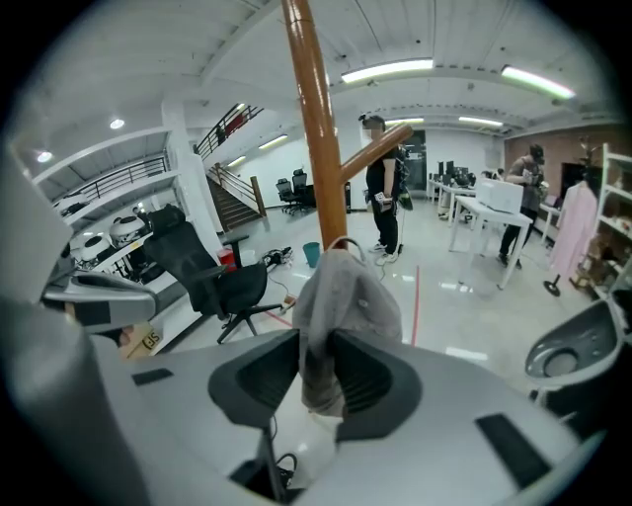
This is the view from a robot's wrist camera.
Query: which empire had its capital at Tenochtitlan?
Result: the Aztec Empire
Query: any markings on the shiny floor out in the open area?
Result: thin red lines
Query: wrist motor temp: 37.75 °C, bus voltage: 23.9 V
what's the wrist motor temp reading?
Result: The wrist motor is at 37.75 °C.
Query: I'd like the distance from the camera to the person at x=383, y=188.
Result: The person at x=383, y=188 has a depth from the camera of 4.4 ft.
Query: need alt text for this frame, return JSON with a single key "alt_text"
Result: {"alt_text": "Fisheye gripper view of fabric between two dark jaws beside a wooden pole, in a bright workspace with people in the background"}
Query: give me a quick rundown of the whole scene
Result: Wide fisheye view of a bright indoor workspace with office chairs, white tables and a staircase to an upper level. The gripper in front has a greyish piece of fabric between its dark jaws, next to a brown wooden pole with a branch. Two people are standing further back, and a pink garment hangs on the right.
